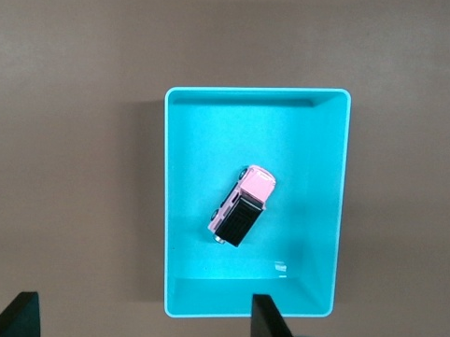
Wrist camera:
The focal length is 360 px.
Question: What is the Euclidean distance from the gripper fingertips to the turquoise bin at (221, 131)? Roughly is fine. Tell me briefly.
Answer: Looks like 17 inches.

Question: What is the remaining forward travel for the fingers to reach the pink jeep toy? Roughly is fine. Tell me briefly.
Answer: 15 inches in the pointing direction.

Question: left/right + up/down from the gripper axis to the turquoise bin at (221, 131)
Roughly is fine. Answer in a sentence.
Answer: Move the gripper 4 inches to the right and 3 inches up.

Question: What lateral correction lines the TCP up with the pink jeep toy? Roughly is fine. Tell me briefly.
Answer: Close to 4 inches to the right.

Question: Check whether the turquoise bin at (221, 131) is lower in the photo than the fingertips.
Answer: No.

